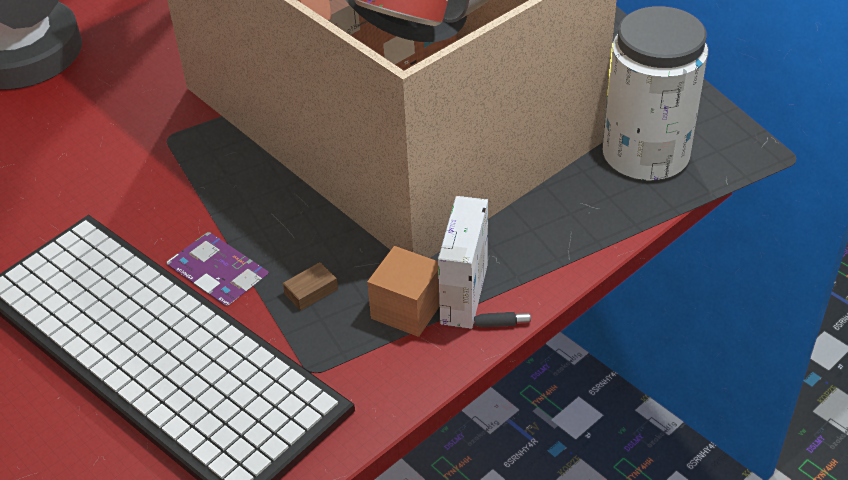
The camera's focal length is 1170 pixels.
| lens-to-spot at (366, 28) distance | 1162 mm |
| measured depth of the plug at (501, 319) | 1030 mm |
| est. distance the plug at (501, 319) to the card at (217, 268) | 274 mm |
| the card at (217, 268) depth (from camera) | 1097 mm |
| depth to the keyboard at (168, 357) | 1004 mm |
